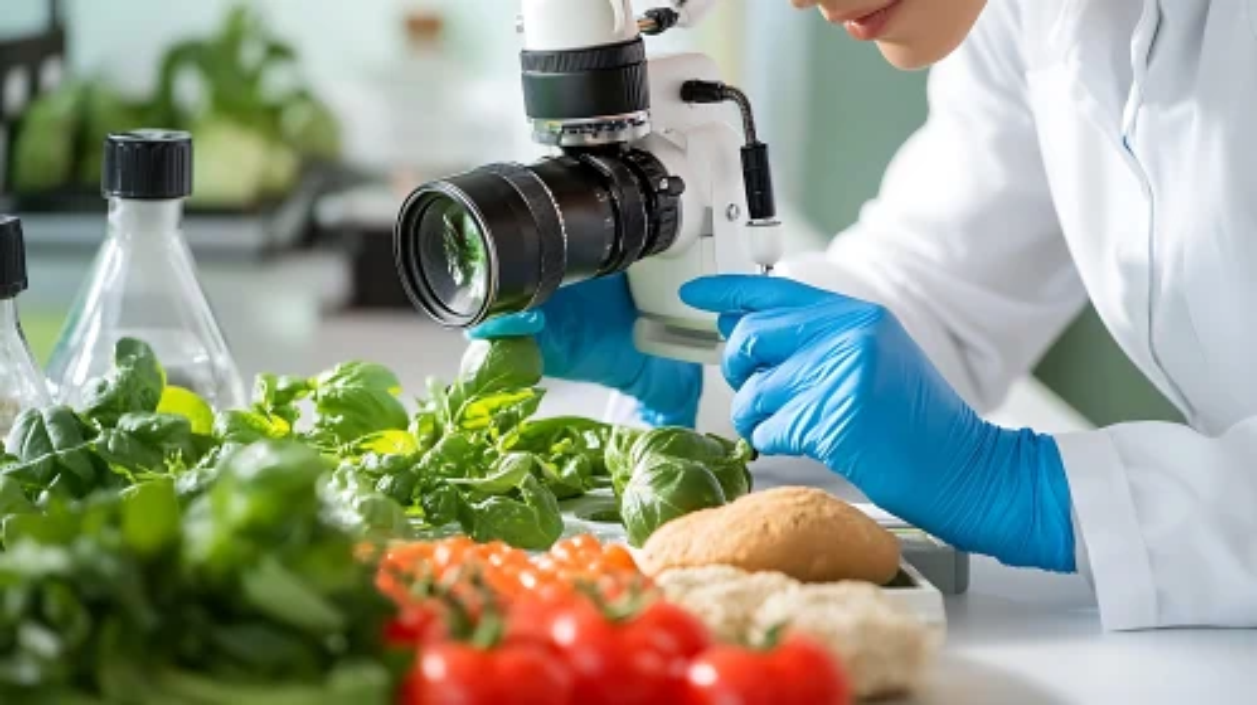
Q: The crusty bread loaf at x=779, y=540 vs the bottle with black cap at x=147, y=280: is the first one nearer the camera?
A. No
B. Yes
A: B
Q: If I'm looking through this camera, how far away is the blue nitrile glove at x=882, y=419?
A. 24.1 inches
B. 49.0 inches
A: B
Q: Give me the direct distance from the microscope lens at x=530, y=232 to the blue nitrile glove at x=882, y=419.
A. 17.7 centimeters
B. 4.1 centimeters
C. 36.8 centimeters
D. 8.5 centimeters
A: A
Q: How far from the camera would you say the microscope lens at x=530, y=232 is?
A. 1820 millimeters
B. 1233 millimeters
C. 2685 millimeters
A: B
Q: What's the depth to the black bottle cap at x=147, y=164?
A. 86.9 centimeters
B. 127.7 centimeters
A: B
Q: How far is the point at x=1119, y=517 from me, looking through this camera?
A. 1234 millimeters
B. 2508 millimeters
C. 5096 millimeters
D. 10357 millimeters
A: A
